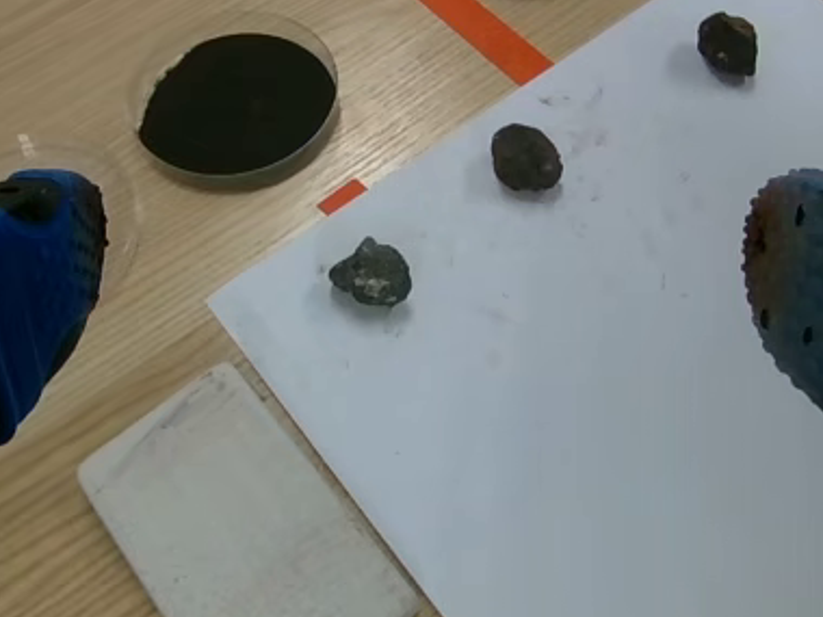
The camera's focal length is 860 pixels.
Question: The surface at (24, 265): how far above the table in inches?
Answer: 7.8 in

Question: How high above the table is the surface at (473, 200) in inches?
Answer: 0.0 in

